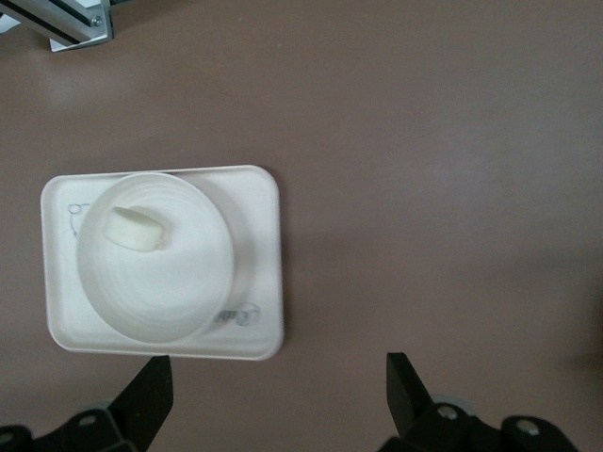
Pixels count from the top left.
Prompt: Seen in the photo, is the bun at x=137, y=229 positioned left or right of the tray at x=254, y=264?
Response: Left.

Prompt: Is the measured width of the bun at x=137, y=229 above 7.8 cm?
Response: No.

Prompt: what move in the camera's directions, left/right, up/down and forward/back, gets the plate at x=188, y=282 to where the tray at x=254, y=264 is? Measure in centimetres.
Response: 8.1 cm to the right, 2.4 cm up, 1.6 cm back.

